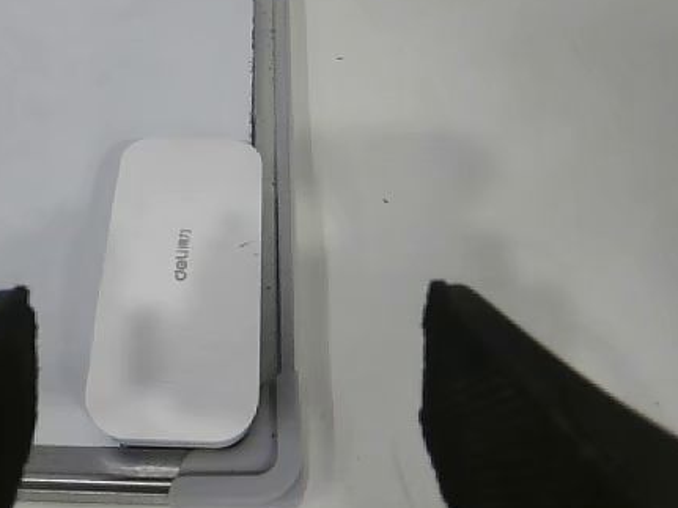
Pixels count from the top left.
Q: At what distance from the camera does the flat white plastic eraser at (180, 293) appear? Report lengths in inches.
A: about 11.2 inches
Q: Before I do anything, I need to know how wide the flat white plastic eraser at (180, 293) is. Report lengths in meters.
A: about 0.060 meters
